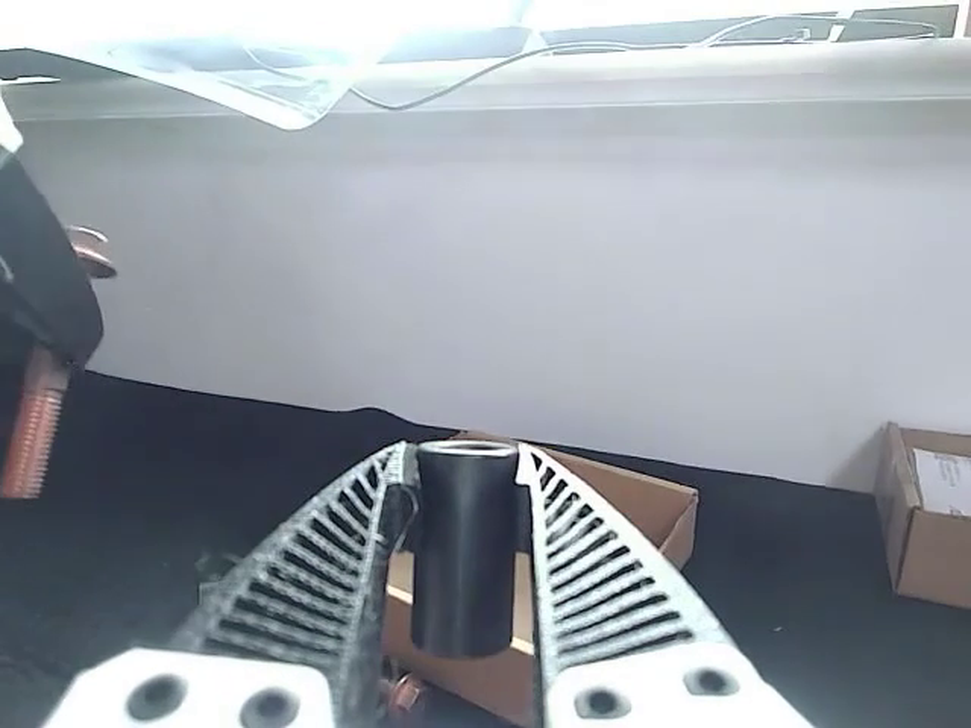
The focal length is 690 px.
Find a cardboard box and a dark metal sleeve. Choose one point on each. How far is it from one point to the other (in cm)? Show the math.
Cardboard box: pixel (659, 507), depth ≈ 38.8 cm
Dark metal sleeve: pixel (466, 539), depth ≈ 12.4 cm
Gap in the image plane ≈ 11.6 cm
Depth gap = 38.8 - 12.4 = 26.4 cm
Total distance = √(gap in the image plane² + depth gap²) = √(11.6² + 26.4²) = 28.8 cm
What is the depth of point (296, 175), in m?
0.54
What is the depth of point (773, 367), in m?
0.46
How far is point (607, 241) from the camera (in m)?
0.47
